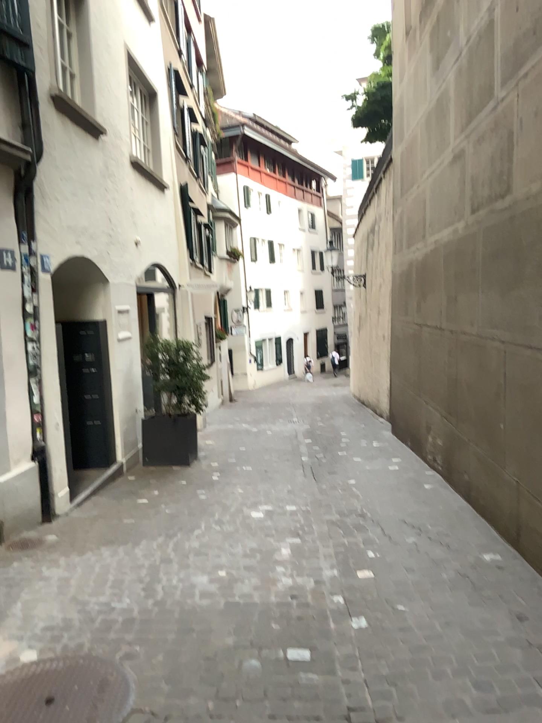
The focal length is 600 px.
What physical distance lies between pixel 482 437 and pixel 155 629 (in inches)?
111

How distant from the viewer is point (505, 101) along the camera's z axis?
3.98m

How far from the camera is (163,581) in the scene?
3742 mm

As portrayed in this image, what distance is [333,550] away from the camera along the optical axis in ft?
13.8

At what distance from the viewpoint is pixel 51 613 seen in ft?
11.0

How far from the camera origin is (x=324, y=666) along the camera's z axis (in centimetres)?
275

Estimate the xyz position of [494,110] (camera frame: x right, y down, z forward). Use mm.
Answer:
(1544, -1734, 4191)

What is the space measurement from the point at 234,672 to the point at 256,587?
2.99ft

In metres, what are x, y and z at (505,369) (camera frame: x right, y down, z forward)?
(1.61, 0.07, 4.15)

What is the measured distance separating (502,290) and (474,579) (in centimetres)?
190

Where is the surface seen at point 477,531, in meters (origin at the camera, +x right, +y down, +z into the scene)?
(1.51, 1.26, 4.42)

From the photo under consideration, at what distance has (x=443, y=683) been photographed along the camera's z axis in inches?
101

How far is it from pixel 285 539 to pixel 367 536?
24.0 inches

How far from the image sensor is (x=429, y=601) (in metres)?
3.35

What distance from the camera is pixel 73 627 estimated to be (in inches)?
125

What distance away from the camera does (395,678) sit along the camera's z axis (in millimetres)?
2639

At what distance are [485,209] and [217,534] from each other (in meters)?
3.15
